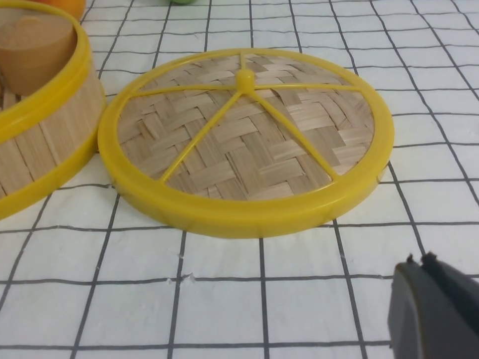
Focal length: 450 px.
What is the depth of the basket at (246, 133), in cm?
32.6
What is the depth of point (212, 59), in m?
0.41
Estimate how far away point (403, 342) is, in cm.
10.8
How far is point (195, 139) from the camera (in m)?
0.32
